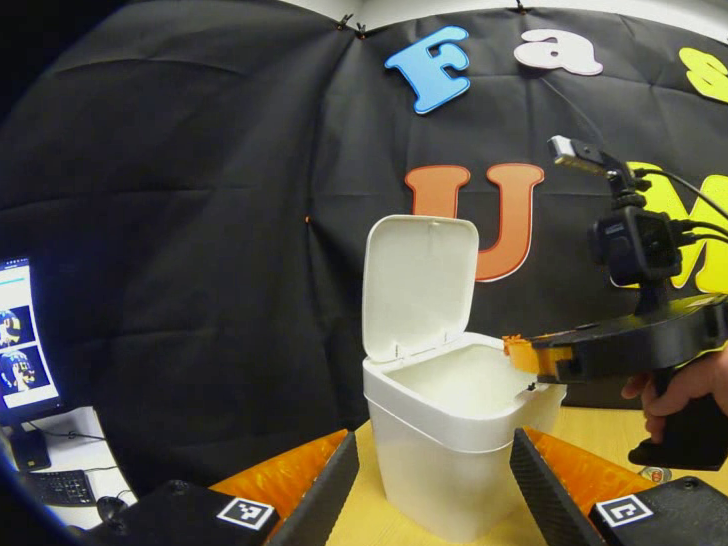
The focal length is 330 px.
is the camera less than 0.45 meters away from the surface at x=251, y=365
Format: JSON
=> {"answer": false}
Find the distance between the surface at x=527, y=484 and the camera. (in m) Roughly is fine. Format: JSON
=> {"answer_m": 0.09}
Please determine how far apart the surface at x=251, y=365 and the surface at x=550, y=237 are. (in m) Roughly is fine. Format: JSON
=> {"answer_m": 0.77}
How far back from the lens is the surface at x=382, y=464, in m? Roughly is fine. Format: JSON
=> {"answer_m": 0.35}
Quick one: the surface at x=186, y=301 nearer the lens than the surface at x=550, y=237? Format: JSON
=> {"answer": false}
Is the distance from the camera to the surface at x=343, y=255 smaller than the distance from the camera to the surface at x=544, y=190? Format: JSON
=> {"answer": false}
For the log: distance between the surface at x=186, y=301 and the surface at x=343, y=255, in m? Roughly is fine. Format: JSON
=> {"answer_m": 0.41}
